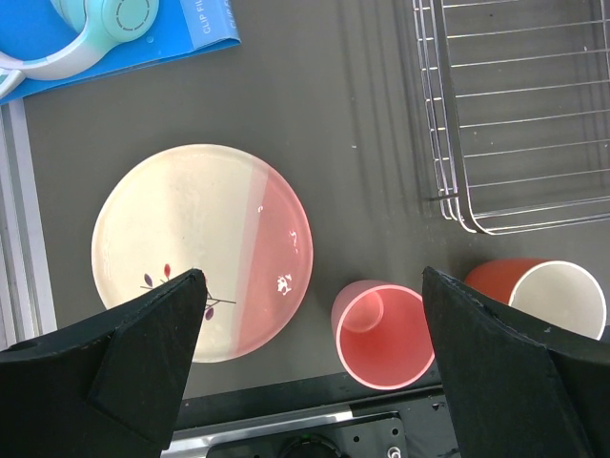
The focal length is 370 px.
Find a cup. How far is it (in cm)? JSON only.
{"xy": [379, 326], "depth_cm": 36.7}
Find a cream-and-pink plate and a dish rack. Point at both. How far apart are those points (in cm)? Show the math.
Cream-and-pink plate: at (206, 207), depth ≈ 36.2 cm
Dish rack: at (516, 71), depth ≈ 39.0 cm
Offset across the image ≈ 35.1 cm
Depth offset = 39.0 − 36.2 = 2.8 cm
Distance = √(offset across the image² + depth offset²) = √(35.1² + 2.8²) = 35.2 cm
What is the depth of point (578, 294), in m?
0.307
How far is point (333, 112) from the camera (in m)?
0.378
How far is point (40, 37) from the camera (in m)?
0.349
